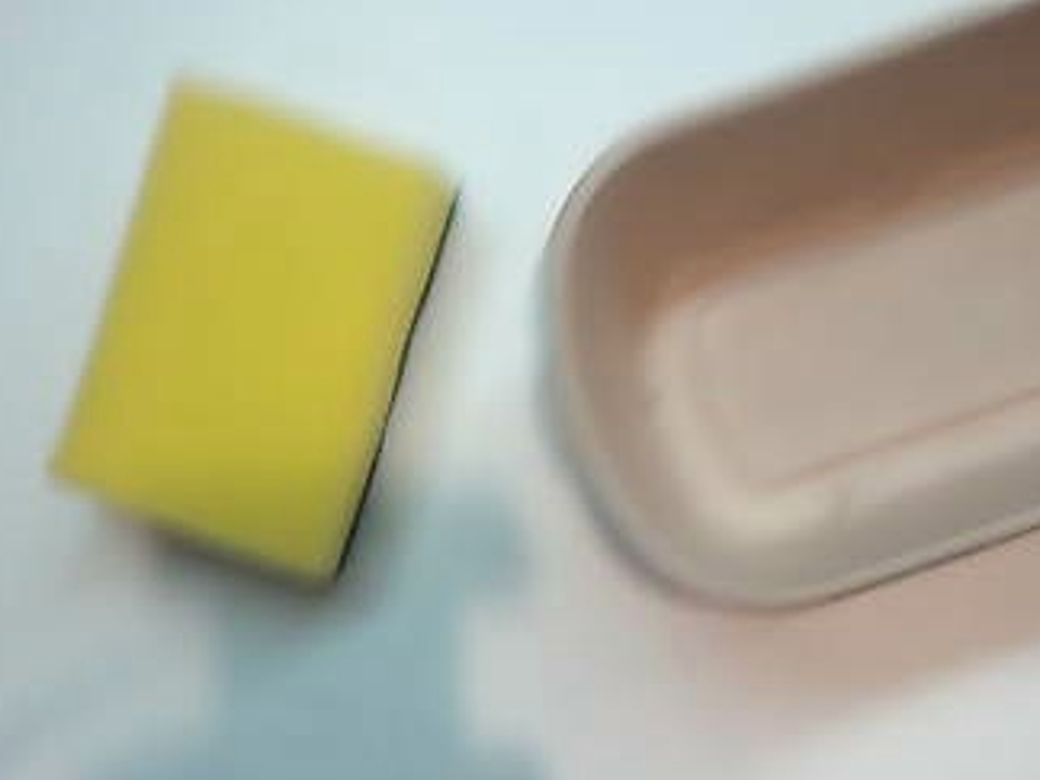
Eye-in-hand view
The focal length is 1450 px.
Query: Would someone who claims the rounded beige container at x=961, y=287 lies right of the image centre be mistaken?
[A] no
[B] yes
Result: [A] no
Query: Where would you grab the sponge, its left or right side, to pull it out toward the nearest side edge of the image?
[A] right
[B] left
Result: [B] left
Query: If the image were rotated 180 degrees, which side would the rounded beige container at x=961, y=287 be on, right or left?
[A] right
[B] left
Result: [B] left
